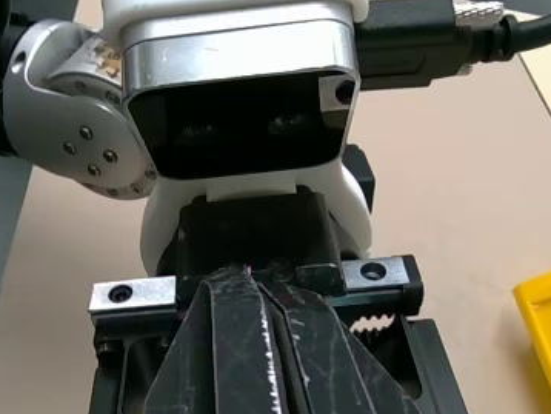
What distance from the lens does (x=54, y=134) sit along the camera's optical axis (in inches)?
8.76

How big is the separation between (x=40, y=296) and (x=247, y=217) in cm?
19.3

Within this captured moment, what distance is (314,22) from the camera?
3.92 inches

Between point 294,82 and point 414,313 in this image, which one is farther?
point 414,313

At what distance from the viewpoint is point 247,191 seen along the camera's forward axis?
137mm

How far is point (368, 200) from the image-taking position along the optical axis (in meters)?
0.192

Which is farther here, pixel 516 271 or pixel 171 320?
pixel 516 271

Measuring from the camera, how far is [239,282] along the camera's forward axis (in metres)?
0.086

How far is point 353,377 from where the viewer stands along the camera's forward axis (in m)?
0.068

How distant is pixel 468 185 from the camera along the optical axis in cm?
43.4

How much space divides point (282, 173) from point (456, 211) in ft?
0.992

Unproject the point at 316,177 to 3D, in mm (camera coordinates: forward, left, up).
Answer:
(135, -8, 6)

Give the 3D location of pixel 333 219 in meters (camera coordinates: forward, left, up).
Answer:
(0.153, -0.014, -0.003)

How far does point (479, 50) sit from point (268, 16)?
0.045 m

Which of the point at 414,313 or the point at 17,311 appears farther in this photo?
the point at 17,311

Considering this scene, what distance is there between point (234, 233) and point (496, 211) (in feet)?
1.074

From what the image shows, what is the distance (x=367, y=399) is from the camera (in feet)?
0.215

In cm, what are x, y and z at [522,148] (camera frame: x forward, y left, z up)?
(48.6, -18.5, 4.3)

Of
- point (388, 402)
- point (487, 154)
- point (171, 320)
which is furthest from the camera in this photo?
point (487, 154)

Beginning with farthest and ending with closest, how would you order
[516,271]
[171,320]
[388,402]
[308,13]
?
[516,271]
[171,320]
[308,13]
[388,402]

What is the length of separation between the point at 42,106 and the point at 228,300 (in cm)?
16.7

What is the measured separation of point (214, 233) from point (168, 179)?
0.017 meters

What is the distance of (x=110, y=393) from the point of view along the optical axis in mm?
116
